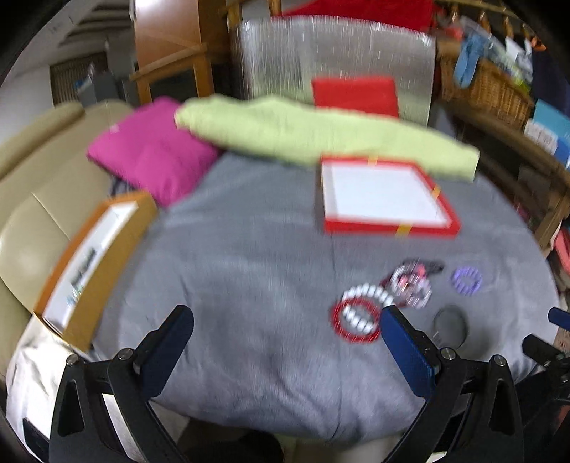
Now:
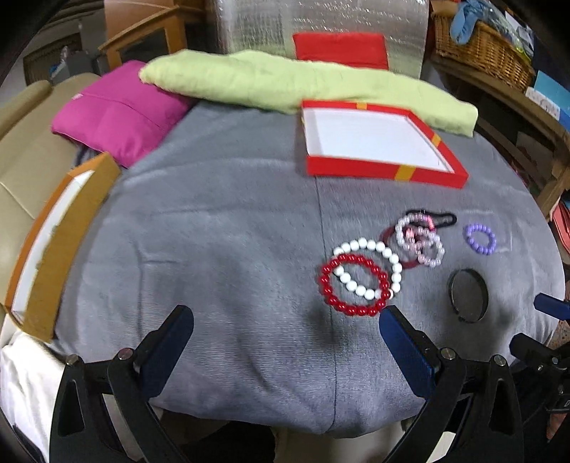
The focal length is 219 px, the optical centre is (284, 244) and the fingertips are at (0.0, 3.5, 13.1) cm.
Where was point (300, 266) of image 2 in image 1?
[317, 306]
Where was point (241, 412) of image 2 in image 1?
[265, 417]
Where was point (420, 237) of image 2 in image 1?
[412, 283]
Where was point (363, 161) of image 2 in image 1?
[370, 222]
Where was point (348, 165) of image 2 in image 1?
[358, 225]
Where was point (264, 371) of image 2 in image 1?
[287, 381]
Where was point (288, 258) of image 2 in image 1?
[308, 299]
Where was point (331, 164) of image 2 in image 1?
[344, 225]
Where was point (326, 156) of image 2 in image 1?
[341, 218]
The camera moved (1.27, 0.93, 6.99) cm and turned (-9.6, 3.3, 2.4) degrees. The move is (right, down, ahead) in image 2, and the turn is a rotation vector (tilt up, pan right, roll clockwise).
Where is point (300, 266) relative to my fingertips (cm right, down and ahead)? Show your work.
Match in image 1: (317, 306)
Lens distortion: small
With the camera's turn undone = (317, 306) rotated by (9.6, -3.3, -2.4) degrees = (305, 266)
Disparity in x = 305 - 300 = 5 px, too small to triangulate
Depth ~ 20.1 cm
Right of the camera = (x - centre x) * depth / focal length = (300 - 284) * 20.1 / 219 = 1.5 cm
Down from the camera = (y - centre y) * depth / focal length = (266 - 244) * 20.1 / 219 = 2.0 cm
From the fingertips = (right, down, depth) - fingertips = (1.5, 2.0, 20.1) - (0.0, 3.5, 13.1) = (1.5, -1.5, 7.0) cm
If I closed now, would that point be between the fingertips? no
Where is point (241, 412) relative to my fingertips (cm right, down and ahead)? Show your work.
Match in image 1: (265, 417)
Lens distortion: too large to triangulate
Depth ~ 14.1 cm
Right of the camera ~ -3.6 cm
Down from the camera ~ 14.1 cm
From the fingertips = (right, down, depth) - fingertips = (-3.6, 14.1, 14.1) - (0.0, 3.5, 13.1) = (-3.6, 10.6, 1.0) cm
If I closed now, would that point be between the fingertips? no
